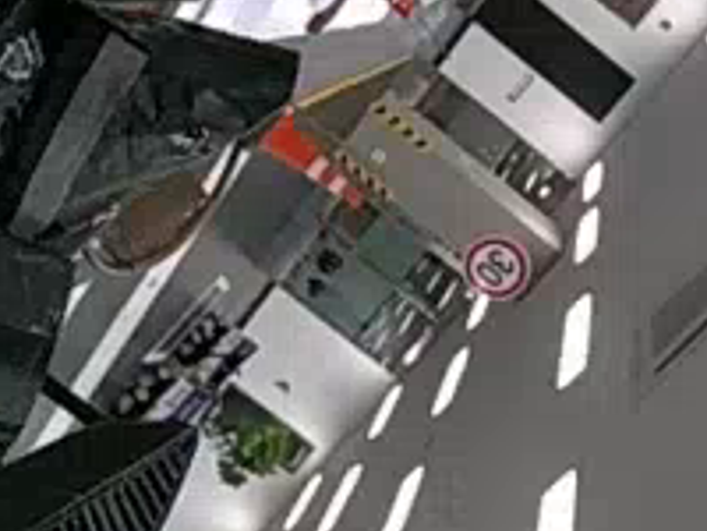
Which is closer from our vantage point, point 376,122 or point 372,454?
point 376,122

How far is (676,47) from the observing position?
8.766 m

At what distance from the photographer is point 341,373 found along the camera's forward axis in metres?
10.897

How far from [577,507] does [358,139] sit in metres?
5.072

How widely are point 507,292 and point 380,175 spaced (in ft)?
11.099

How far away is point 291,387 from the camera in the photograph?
1071.7cm

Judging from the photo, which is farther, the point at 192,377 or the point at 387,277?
the point at 387,277

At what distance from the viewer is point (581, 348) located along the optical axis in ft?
17.508

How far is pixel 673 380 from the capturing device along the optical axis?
3.764 meters

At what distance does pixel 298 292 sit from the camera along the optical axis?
35.570ft

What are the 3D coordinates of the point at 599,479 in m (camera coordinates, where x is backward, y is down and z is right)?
(-3.817, 1.092, 1.251)

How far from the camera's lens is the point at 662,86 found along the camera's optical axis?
29.307 feet

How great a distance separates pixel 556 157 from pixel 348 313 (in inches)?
140.19

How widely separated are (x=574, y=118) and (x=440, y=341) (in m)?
3.449

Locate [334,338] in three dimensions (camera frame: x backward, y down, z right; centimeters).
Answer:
(-1099.9, 100.2, -22.7)

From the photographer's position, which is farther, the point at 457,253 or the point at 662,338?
the point at 457,253

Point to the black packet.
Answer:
[206,83]

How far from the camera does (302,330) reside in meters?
10.960
